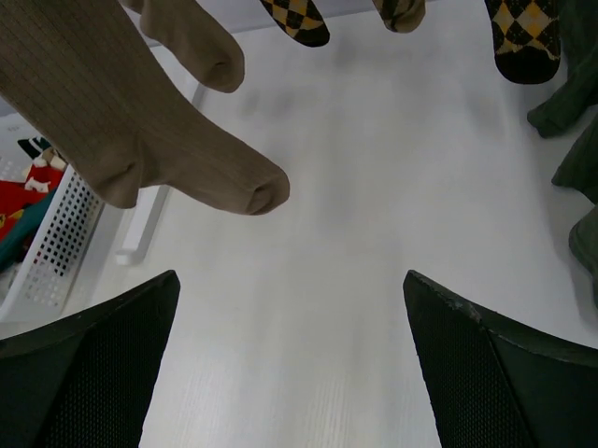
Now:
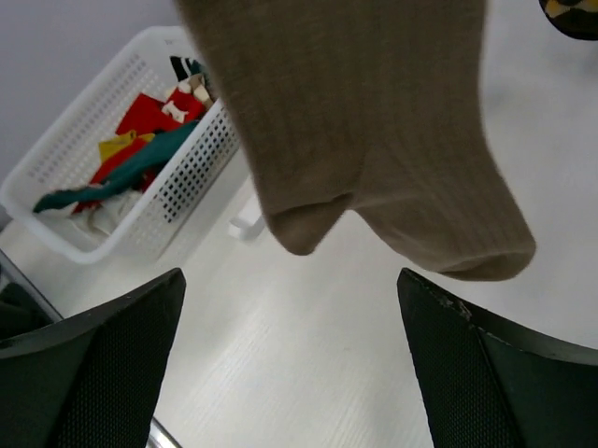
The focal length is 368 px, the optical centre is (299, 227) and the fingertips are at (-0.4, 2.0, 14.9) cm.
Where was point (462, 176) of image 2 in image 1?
[199, 138]
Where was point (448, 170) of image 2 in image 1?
[190, 135]
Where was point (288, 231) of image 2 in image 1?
[112, 196]
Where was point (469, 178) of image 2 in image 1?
[205, 137]
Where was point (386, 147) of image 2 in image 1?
[146, 132]
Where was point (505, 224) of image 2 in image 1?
[248, 159]
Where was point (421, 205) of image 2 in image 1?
[197, 163]
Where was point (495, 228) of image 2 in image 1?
[245, 163]
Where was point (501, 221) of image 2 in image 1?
[244, 158]
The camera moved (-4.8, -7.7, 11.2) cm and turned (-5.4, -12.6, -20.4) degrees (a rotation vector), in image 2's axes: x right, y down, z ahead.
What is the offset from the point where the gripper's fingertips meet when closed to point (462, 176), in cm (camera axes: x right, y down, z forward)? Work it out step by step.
Match in image 1: (199, 138)
Lens distortion: small
Corrected for the turn = (199, 138) rotated by (5.4, 12.6, 20.4) degrees = (322, 88)
Disparity in x = 322 - 462 = -140 px
Pixels from centre = 322 - 299 = 23 px
Depth = (focal length × move right - pixels from centre × move ahead) / disparity = (368 × (-4.8) - 23 × 11.2) / (-140) = (-1766.4 - 257.6) / (-140) = -2024 / (-140) = 14.5 cm
Right of the camera = (x - centre x) × depth / focal length = (462 - 299) × 14.5 / 368 = 6.4 cm
Down from the camera = (y - centre y) × depth / focal length = (176 - 227) × 14.5 / 368 = -2.0 cm
Offset = (right, down, depth) - fingertips = (6.4, -2.0, 14.5) - (-0.4, 2.0, 14.9) = (6.8, -4.0, -0.4) cm
Between the fingers? no
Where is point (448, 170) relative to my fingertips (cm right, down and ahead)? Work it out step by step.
Match in image 1: (190, 135)
Lens distortion: small
Corrected for the turn = (190, 135) rotated by (5.4, 12.6, 20.4) degrees = (315, 83)
Disparity in x = 315 - 448 = -133 px
Pixels from centre = 315 - 299 = 16 px
Depth = (focal length × move right - pixels from centre × move ahead) / disparity = (368 × (-4.8) - 16 × 11.2) / (-133) = (-1766.4 - 179.2) / (-133) = -1945.6 / (-133) = 14.6 cm
Right of the camera = (x - centre x) × depth / focal length = (448 - 299) × 14.6 / 368 = 5.9 cm
Down from the camera = (y - centre y) × depth / focal length = (170 - 227) × 14.6 / 368 = -2.3 cm
Offset = (right, down, depth) - fingertips = (5.9, -2.3, 14.6) - (-0.4, 2.0, 14.9) = (6.3, -4.3, -0.3) cm
Between the fingers? no
